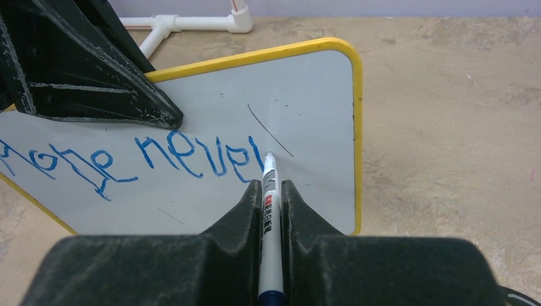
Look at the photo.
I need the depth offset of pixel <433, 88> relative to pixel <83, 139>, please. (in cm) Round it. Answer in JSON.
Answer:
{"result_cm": 18}
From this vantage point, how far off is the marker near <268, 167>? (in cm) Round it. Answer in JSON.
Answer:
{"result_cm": 18}
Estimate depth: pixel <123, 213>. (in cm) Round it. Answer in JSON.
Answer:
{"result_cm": 27}
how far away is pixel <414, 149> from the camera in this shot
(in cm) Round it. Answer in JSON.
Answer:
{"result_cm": 35}
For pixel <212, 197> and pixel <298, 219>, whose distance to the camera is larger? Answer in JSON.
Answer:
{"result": "pixel <212, 197>"}
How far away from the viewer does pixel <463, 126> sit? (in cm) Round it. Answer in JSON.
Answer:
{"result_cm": 35}
